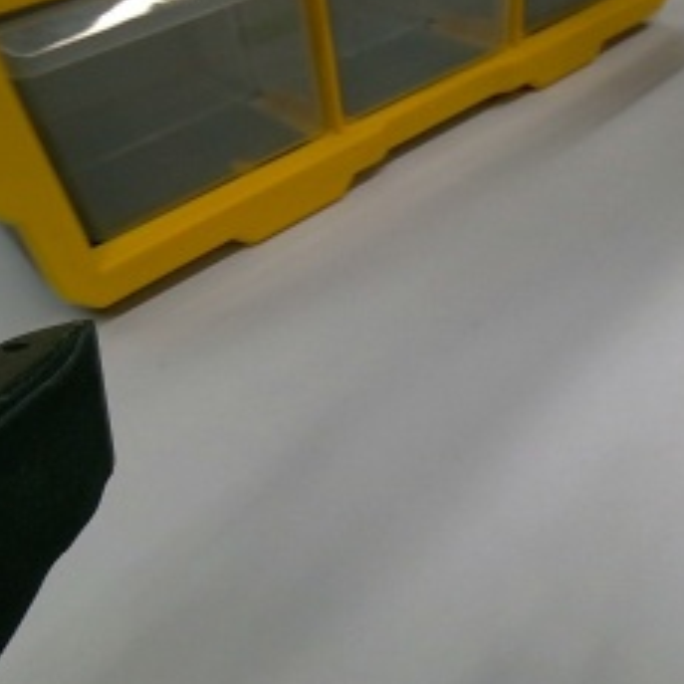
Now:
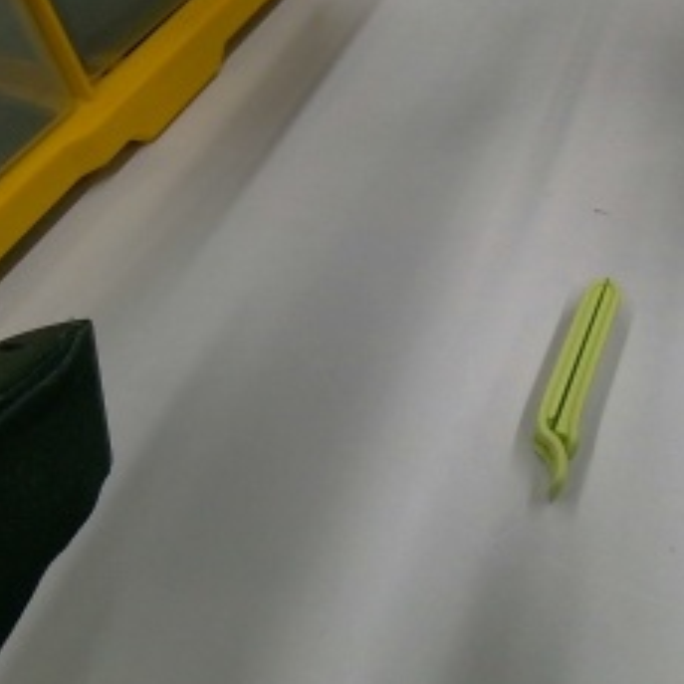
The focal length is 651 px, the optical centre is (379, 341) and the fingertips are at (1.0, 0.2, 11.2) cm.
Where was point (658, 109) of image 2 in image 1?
out of view
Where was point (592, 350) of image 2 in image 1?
out of view
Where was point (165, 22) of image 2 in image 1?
[570, 17]
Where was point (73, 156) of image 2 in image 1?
[496, 76]
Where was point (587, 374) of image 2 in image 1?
out of view
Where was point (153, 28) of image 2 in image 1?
[562, 18]
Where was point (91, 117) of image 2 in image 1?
[513, 56]
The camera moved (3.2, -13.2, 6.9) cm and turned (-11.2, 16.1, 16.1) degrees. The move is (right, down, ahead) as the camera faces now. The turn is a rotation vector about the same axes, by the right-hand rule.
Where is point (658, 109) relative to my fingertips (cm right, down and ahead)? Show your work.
In image 1: out of view, so can't triangulate
Depth ~ 25.0 cm
Right of the camera = (x - centre x) * depth / focal length = (658 - 379) * 25.0 / 651 = 10.7 cm
Down from the camera = (y - centre y) * depth / focal length = (109 - 341) * 25.0 / 651 = -8.9 cm
Offset = (right, down, depth) - fingertips = (10.7, -8.9, 25.0) - (1.0, 0.2, 11.2) = (9.7, -9.1, 13.8) cm
Between the fingers? no
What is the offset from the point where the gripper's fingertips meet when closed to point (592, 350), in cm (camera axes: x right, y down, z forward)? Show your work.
In image 1: out of view, so can't triangulate
Depth ~ 18.4 cm
Right of the camera = (x - centre x) * depth / focal length = (592 - 379) * 18.4 / 651 = 6.0 cm
Down from the camera = (y - centre y) * depth / focal length = (350 - 341) * 18.4 / 651 = 0.3 cm
Offset = (right, down, depth) - fingertips = (6.0, 0.3, 18.4) - (1.0, 0.2, 11.2) = (5.0, 0.1, 7.2) cm
Between the fingers? no
